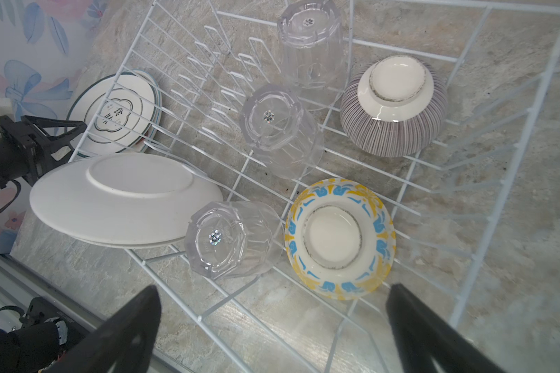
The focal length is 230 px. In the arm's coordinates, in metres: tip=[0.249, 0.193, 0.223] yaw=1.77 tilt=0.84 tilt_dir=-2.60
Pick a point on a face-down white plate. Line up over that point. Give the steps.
Face-down white plate: pixel (121, 195)
Going straight down, the gripper lands at: (321, 269)
Offset right in the picture ≈ -0.187 m
Offset up in the picture ≈ 0.066 m
Picture right, in the arm's axes = (cos(yaw), sin(yaw)) = (cos(1.77), sin(1.77)) = (-0.198, 0.980)
Picture up, in the arm's axes = (-sin(yaw), cos(yaw)) = (-0.980, -0.198)
Move = offset right · picture right + offset up · picture up = -0.187 · (-0.198, 0.980) + 0.066 · (-0.980, -0.198) = (-0.028, -0.196) m
New position = tip + move = (0.249, 0.193) + (-0.028, -0.196) = (0.221, -0.003) m
Length of the move = √((-0.028)² + (-0.196)²) = 0.198 m
Lined up to begin with (within 0.02 m)? 0.198 ≥ 0.02, so no
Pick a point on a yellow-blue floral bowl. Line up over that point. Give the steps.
Yellow-blue floral bowl: pixel (340, 238)
Going straight down, the gripper lands at: (321, 269)
Offset right in the picture ≈ 0.019 m
Offset up in the picture ≈ 0.025 m
Picture right, in the arm's axes = (cos(yaw), sin(yaw)) = (cos(1.77), sin(1.77)) = (-0.198, 0.980)
Picture up, in the arm's axes = (-sin(yaw), cos(yaw)) = (-0.980, -0.198)
Move = offset right · picture right + offset up · picture up = 0.019 · (-0.198, 0.980) + 0.025 · (-0.980, -0.198) = (-0.028, 0.014) m
New position = tip + move = (0.249, 0.193) + (-0.028, 0.014) = (0.221, 0.207) m
Length of the move = √((-0.028)² + 0.014²) = 0.031 m
Lined up to begin with (within 0.02 m)? 0.031 ≥ 0.02, so no
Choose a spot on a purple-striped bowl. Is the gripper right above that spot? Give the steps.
Purple-striped bowl: pixel (394, 120)
Going straight down, the gripper lands at: (321, 269)
Offset right in the picture ≈ 0.080 m
Offset up in the picture ≈ 0.130 m
Picture right, in the arm's axes = (cos(yaw), sin(yaw)) = (cos(1.77), sin(1.77)) = (-0.198, 0.980)
Picture up, in the arm's axes = (-sin(yaw), cos(yaw)) = (-0.980, -0.198)
Move = offset right · picture right + offset up · picture up = 0.080 · (-0.198, 0.980) + 0.130 · (-0.980, -0.198) = (-0.143, 0.053) m
New position = tip + move = (0.249, 0.193) + (-0.143, 0.053) = (0.106, 0.246) m
Length of the move = √((-0.143)² + 0.053²) = 0.153 m
Lined up (within 0.02 m)? 0.153 ≥ 0.02, so no
